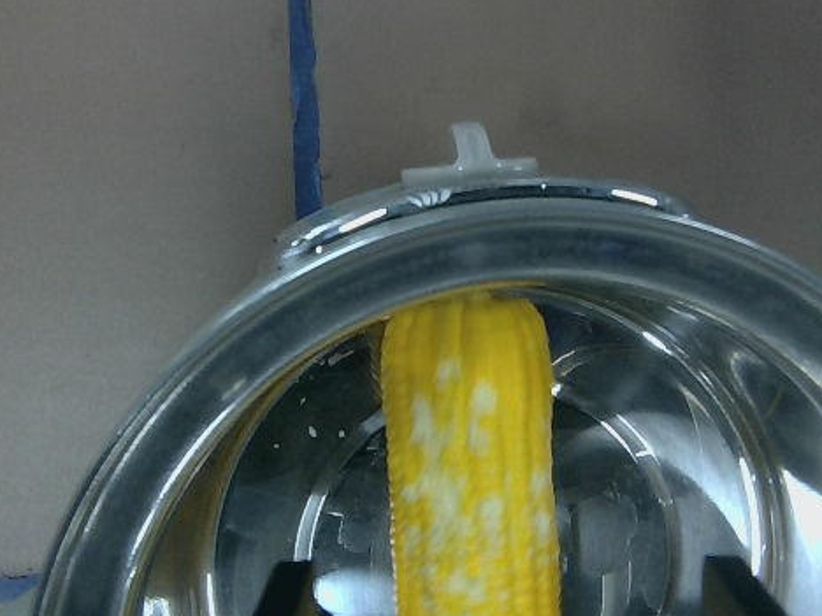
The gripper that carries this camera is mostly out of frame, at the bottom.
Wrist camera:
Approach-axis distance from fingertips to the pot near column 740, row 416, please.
9.6 cm
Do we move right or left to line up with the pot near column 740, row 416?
right
